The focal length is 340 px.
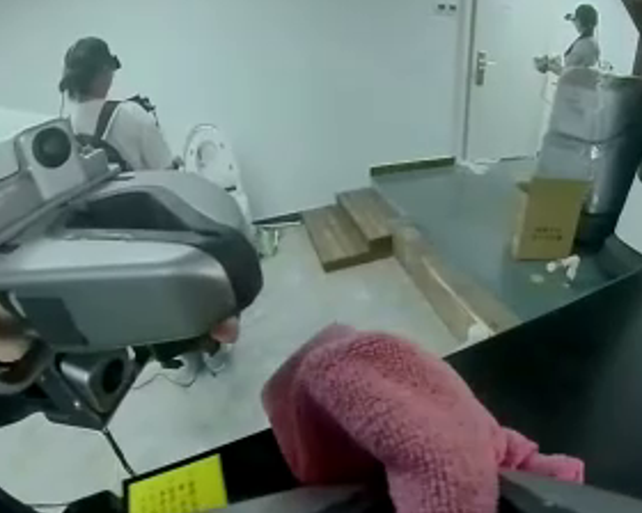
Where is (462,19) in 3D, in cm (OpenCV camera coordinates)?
(112.2, -223.7, 273.6)

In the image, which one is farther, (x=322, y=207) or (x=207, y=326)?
(x=322, y=207)

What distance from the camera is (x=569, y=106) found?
66.11 inches

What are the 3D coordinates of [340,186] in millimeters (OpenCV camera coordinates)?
(170, -665, 3356)

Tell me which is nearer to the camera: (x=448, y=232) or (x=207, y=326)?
(x=207, y=326)

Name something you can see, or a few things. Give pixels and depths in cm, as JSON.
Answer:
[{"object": "cloth", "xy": [397, 431], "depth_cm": 7.5}]

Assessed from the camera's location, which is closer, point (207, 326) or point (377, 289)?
point (207, 326)

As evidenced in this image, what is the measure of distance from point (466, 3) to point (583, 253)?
253.6 cm

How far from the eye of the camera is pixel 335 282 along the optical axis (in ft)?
7.99

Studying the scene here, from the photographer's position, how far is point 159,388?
6.394 ft

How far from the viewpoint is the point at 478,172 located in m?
3.15

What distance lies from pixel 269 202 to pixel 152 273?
325.1 cm

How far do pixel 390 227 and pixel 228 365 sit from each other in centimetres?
146.3

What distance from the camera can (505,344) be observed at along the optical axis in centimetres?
17.0

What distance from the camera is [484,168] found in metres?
3.24

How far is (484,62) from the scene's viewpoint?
294.3cm

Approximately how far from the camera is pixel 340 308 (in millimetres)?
2202

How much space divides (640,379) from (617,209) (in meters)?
2.25
